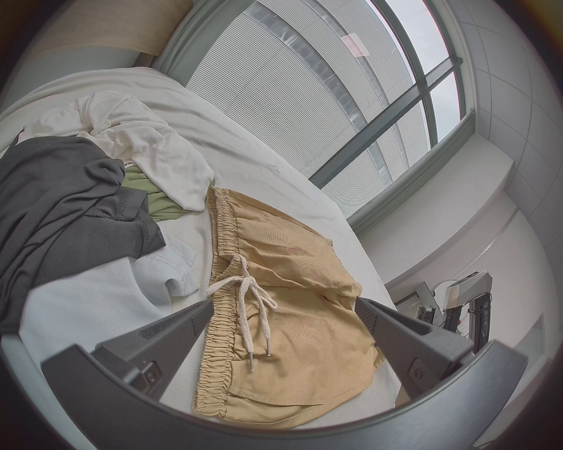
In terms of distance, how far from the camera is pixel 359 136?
1.21 metres

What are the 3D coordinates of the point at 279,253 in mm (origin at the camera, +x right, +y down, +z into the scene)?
(-2, 46, 240)

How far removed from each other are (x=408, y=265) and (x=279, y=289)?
2.02m

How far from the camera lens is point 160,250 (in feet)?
0.42

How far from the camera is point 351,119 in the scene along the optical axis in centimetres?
111.1

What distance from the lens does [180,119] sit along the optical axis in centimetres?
34.0

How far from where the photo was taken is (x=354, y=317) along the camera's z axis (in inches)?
11.43

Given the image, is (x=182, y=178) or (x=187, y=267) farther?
(x=182, y=178)

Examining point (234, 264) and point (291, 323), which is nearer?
point (234, 264)

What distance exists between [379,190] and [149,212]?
205.8 centimetres

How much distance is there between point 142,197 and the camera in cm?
14.5

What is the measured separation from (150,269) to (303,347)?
0.756 feet

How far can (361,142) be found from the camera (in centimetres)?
118.1

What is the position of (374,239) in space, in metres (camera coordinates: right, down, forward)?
(1.253, 0.188, 1.852)

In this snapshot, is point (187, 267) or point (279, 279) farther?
point (279, 279)

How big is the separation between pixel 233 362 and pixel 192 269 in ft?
0.37

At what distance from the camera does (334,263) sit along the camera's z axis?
1.551ft

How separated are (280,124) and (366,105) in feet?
2.68

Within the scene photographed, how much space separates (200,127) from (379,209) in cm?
198.5

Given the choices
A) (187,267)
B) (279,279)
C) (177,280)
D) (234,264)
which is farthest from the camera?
(279,279)

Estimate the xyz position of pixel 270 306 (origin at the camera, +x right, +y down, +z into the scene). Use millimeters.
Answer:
(-15, 106, 186)

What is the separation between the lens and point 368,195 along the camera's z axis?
166.5 centimetres

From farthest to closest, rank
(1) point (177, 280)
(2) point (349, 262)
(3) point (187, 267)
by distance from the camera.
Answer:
(2) point (349, 262), (3) point (187, 267), (1) point (177, 280)
